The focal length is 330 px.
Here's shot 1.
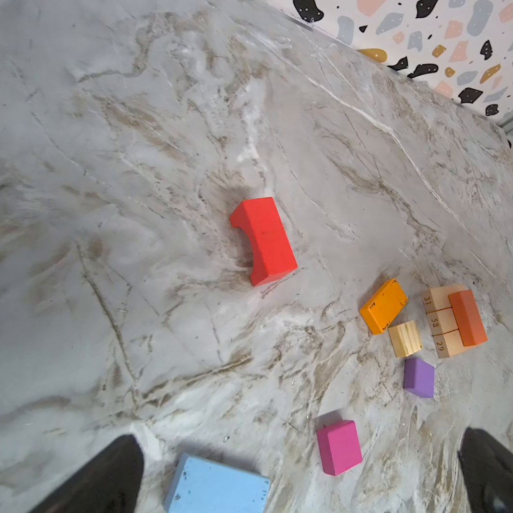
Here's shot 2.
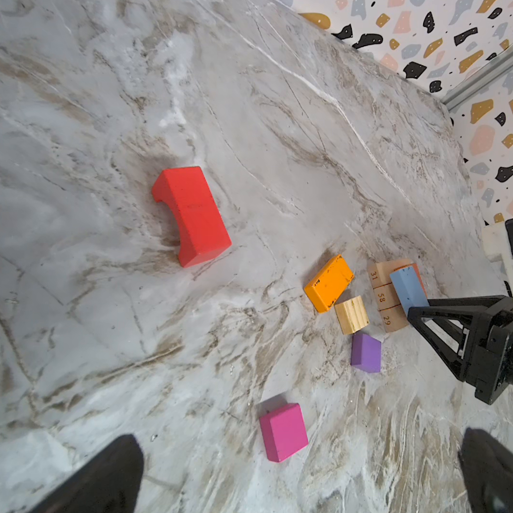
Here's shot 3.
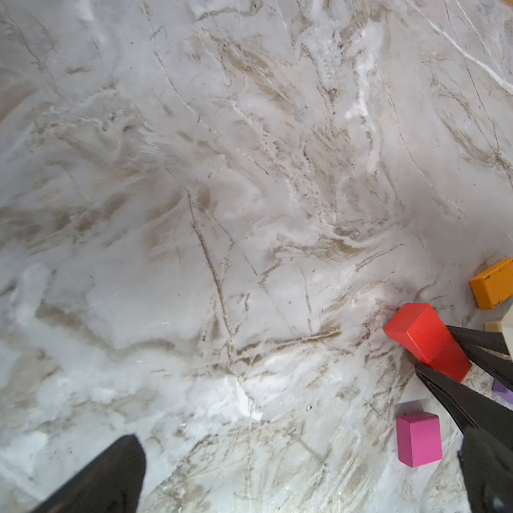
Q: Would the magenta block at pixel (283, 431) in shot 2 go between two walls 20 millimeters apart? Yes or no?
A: no
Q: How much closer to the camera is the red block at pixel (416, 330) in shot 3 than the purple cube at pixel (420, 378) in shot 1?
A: 93 millimeters
